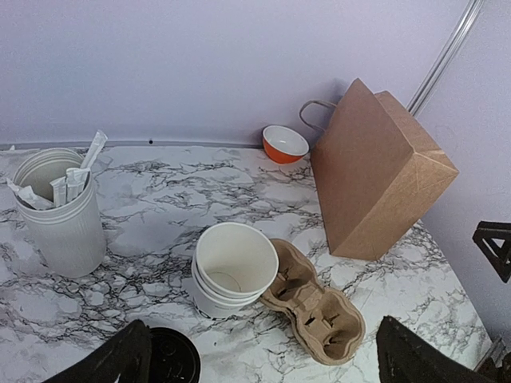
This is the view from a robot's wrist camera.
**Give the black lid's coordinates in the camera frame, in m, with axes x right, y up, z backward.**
(-0.106, -0.197, -0.280)

